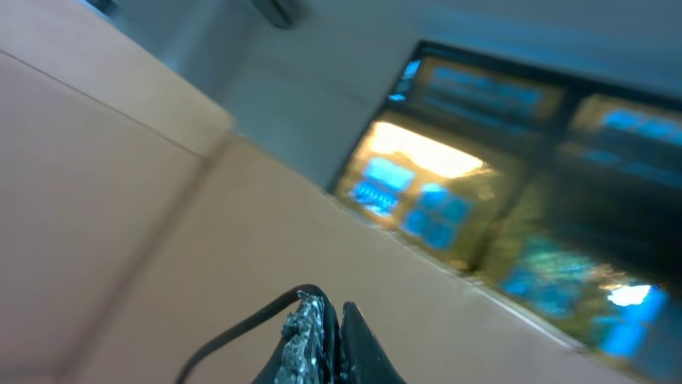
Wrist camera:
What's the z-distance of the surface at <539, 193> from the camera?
223cm.

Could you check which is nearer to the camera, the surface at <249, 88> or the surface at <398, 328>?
The surface at <398, 328>.

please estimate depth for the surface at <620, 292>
190cm.

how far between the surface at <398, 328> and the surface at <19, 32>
79cm.

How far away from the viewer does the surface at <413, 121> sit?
280cm.

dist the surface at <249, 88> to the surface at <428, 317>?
348cm.

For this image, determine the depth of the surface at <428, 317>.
52cm.

